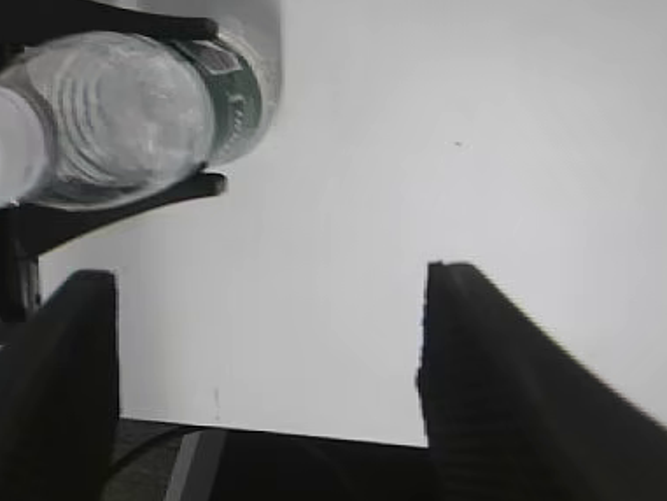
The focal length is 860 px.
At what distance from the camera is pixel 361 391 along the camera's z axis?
39.8cm

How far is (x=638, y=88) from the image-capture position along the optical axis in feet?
1.055

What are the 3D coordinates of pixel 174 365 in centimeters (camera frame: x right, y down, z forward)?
(-7.7, 5.5, 42.1)

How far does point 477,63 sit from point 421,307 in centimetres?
10.7

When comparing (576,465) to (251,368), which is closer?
(576,465)

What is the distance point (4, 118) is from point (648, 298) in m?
0.254

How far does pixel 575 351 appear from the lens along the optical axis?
1.194 feet

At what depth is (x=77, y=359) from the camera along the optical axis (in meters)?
0.099

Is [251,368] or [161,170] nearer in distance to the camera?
[161,170]

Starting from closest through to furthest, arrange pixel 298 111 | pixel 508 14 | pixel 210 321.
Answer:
pixel 508 14
pixel 298 111
pixel 210 321

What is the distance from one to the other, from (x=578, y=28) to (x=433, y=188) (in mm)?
84

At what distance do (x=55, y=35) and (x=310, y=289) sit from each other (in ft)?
0.539

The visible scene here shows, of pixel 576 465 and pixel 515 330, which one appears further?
pixel 515 330

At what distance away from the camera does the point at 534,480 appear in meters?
0.082

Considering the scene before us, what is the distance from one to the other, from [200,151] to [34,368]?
19.7 cm

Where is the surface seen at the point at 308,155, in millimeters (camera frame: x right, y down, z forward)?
(-10, -41, 365)

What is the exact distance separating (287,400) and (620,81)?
20.4 cm

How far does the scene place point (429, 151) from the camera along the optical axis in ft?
1.150

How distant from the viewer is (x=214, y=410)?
0.423 m

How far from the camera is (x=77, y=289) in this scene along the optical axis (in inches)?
4.25

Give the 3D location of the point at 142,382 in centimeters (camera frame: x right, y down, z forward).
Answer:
(-9.4, 6.5, 42.9)

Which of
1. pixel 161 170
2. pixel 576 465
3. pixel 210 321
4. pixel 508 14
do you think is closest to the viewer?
pixel 576 465

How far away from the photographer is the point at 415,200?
14.15 inches
